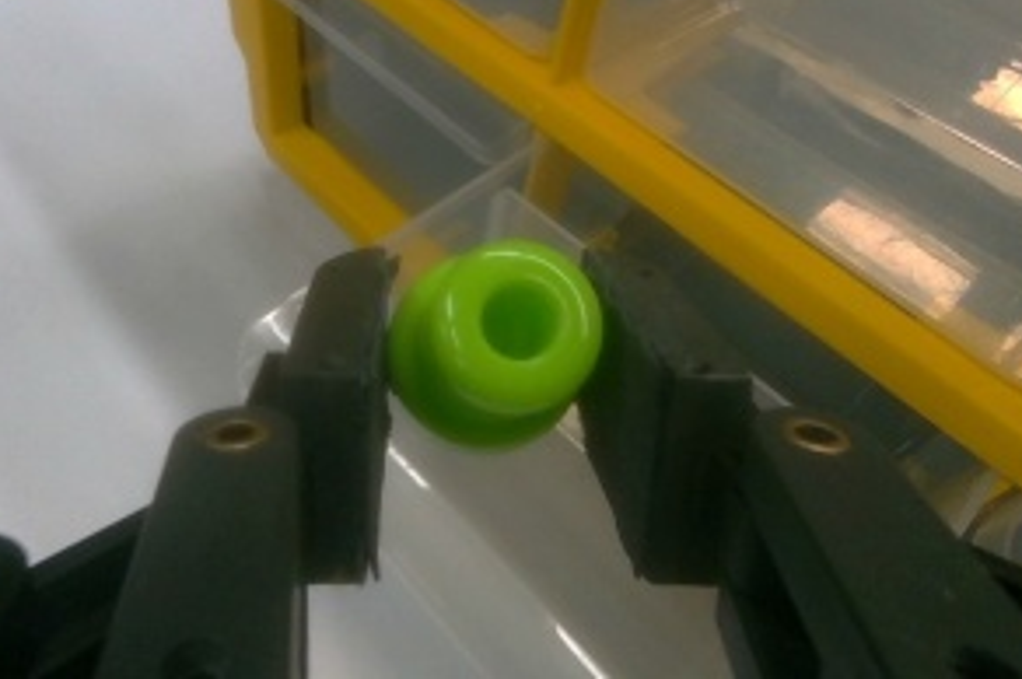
**Edge to edge, how wide is the green spool near (526, 288)?**
Approx. 1.0in

**Quick one: depth of the green spool near (526, 288)?**
Approx. 3.4in

